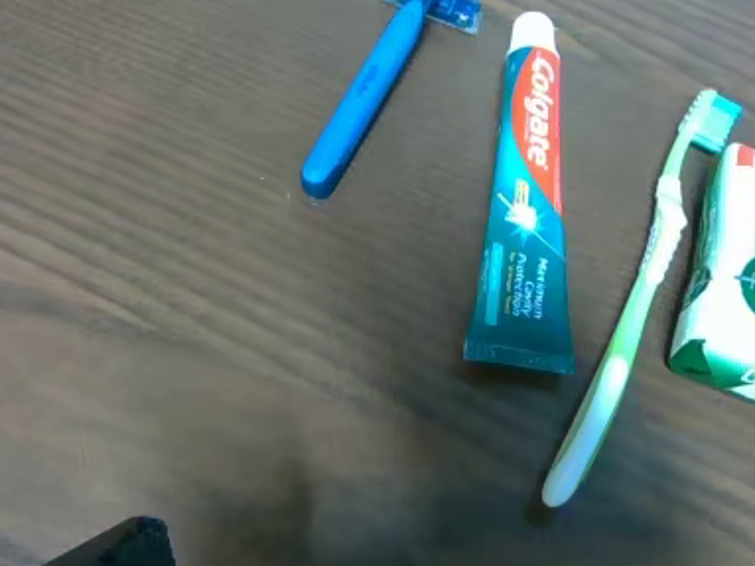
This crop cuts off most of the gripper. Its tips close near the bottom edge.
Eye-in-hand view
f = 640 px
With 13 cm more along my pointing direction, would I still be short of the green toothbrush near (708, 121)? Yes
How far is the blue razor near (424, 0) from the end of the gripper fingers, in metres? 0.229 m.
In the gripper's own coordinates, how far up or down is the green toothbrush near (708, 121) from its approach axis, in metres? Go 0.032 m up.
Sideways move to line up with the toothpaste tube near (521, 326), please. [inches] 0.7 in to the right, approximately.
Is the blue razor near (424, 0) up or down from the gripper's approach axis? Go up.
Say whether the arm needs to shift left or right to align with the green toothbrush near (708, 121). Right, I think.
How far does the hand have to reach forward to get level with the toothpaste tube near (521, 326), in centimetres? Looks like 10.3 cm.
